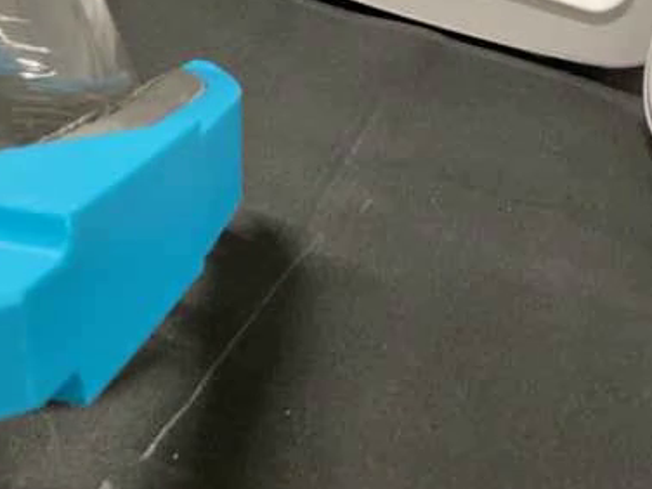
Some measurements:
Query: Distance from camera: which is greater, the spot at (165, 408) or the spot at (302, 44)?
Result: the spot at (302, 44)
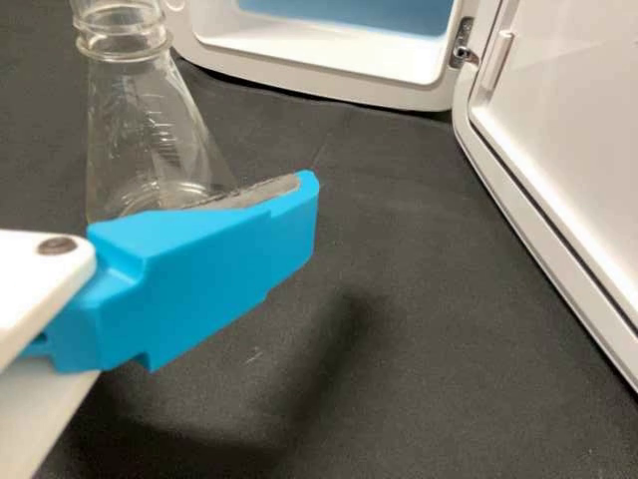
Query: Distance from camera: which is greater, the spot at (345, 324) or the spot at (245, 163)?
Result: the spot at (245, 163)
